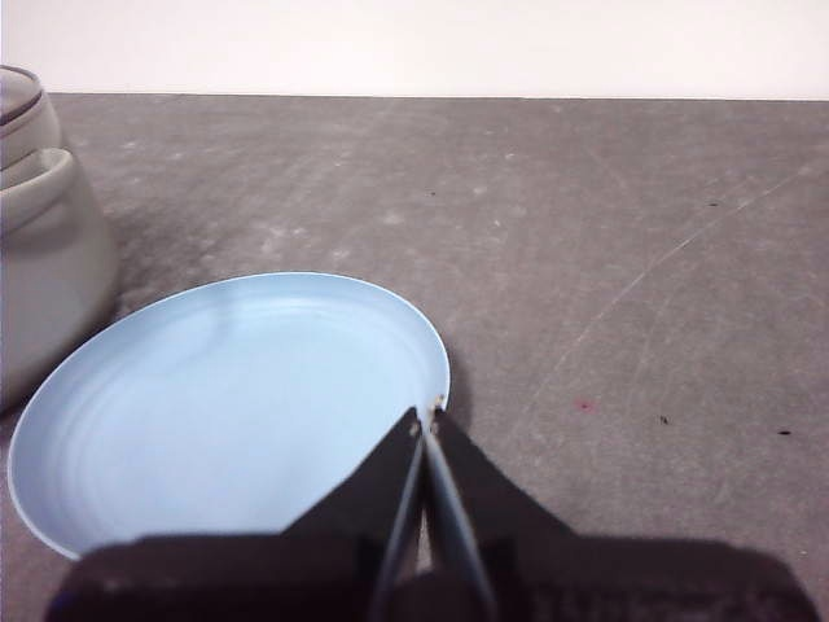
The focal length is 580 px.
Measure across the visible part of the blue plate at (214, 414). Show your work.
Actual size ≈ 19.7 cm
Edges: (14, 436), (448, 379)
Size in the image = √((448 - 14)² + (436 - 379)²) = 438 px
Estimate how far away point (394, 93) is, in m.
0.764
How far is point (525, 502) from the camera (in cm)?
8.9
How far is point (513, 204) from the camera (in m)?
0.481
